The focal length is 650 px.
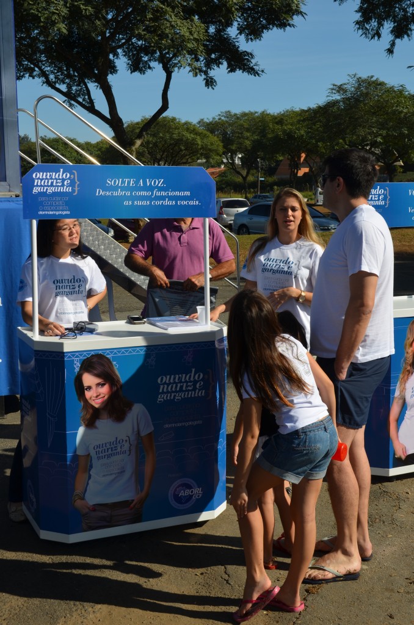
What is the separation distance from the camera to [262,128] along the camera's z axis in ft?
211

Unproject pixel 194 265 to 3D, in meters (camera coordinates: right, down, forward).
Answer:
(-0.09, -0.32, 4.54)

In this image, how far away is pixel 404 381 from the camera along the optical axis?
171 inches

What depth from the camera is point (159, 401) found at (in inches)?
143

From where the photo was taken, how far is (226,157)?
7112cm

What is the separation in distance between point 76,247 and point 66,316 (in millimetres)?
454

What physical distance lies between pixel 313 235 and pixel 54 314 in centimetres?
166

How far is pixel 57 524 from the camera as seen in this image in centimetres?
355

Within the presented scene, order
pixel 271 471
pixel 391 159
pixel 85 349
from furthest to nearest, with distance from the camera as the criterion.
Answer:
pixel 391 159 > pixel 85 349 > pixel 271 471

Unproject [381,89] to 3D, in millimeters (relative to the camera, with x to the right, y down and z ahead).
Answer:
(10656, -13642, 40031)

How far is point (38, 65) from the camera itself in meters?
21.9

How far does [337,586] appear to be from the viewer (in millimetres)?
3273

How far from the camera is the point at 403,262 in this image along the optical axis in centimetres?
1778

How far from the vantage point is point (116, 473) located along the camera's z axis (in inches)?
140

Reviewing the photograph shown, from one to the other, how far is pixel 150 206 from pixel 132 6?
18.3 meters

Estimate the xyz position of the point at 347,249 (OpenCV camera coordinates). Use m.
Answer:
(0.69, -0.31, 3.21)

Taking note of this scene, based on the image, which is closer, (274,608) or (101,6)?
(274,608)

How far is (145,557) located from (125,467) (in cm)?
50

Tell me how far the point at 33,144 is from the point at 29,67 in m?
47.0

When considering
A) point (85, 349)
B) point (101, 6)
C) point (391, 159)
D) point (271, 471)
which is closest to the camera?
point (271, 471)

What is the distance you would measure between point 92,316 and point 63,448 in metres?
1.30

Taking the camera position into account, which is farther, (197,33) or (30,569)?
(197,33)

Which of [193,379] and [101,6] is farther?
[101,6]
